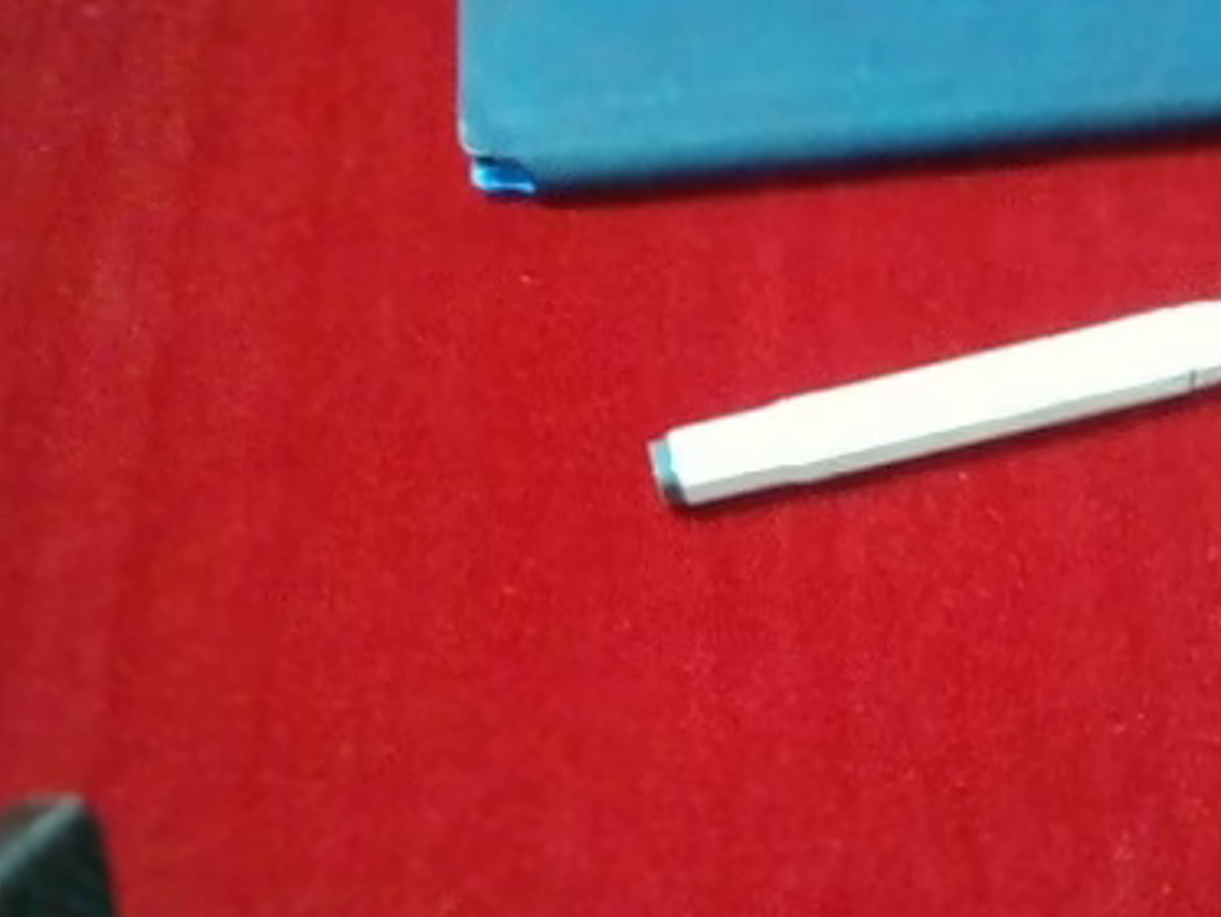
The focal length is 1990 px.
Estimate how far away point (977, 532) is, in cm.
41.1
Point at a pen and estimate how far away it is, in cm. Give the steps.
Location: (1003, 388)
Edge pixels: (993, 347), (1014, 437)
Size in the image = sqrt((1014 - 993)**2 + (437 - 347)**2) = 92 px
Actual size ~ 1.9 cm
Distance from the camera = focal length * actual size / size in the image = 1990 * 1.9 / 92 = 41.1 cm
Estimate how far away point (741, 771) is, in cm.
38.8
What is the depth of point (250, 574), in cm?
41.4
